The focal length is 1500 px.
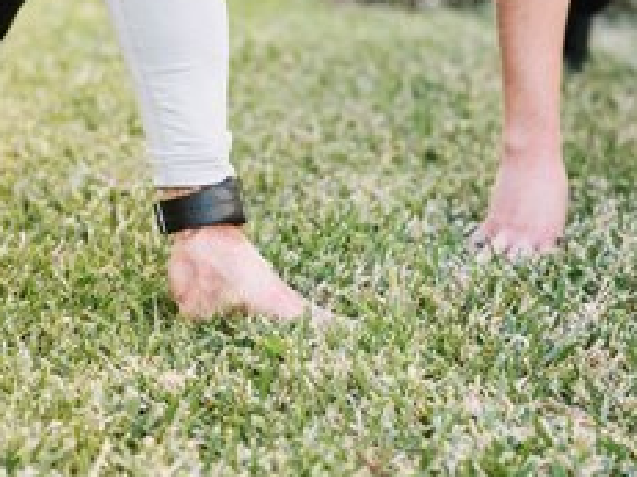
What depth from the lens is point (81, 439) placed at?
4.85ft

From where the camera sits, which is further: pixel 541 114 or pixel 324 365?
pixel 541 114

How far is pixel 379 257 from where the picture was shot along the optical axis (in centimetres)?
203

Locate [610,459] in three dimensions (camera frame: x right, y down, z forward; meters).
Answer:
(0.28, 0.21, 1.50)

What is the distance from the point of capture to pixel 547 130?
2.20 metres

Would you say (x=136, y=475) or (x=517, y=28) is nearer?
(x=136, y=475)

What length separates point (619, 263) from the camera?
2.07 m

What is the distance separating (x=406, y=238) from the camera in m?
2.14

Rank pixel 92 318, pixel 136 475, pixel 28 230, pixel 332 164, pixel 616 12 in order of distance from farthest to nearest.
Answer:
pixel 616 12 → pixel 332 164 → pixel 28 230 → pixel 92 318 → pixel 136 475

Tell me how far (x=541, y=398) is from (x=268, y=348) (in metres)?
0.30

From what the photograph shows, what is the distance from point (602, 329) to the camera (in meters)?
1.82

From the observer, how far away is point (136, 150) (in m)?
2.57

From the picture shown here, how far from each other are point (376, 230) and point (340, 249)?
117 millimetres

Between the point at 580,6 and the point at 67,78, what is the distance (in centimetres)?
110

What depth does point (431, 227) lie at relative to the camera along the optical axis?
2195 millimetres

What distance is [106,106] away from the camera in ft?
9.41

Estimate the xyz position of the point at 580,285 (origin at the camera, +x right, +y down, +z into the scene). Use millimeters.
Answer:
(335, 59, 1975)

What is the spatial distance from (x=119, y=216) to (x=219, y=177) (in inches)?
16.9

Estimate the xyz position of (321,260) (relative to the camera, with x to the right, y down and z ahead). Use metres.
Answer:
(0.00, 0.03, 2.01)

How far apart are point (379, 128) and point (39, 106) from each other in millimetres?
657

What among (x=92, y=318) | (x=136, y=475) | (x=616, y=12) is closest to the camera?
(x=136, y=475)

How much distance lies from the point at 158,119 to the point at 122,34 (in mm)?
111

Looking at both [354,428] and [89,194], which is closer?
[354,428]
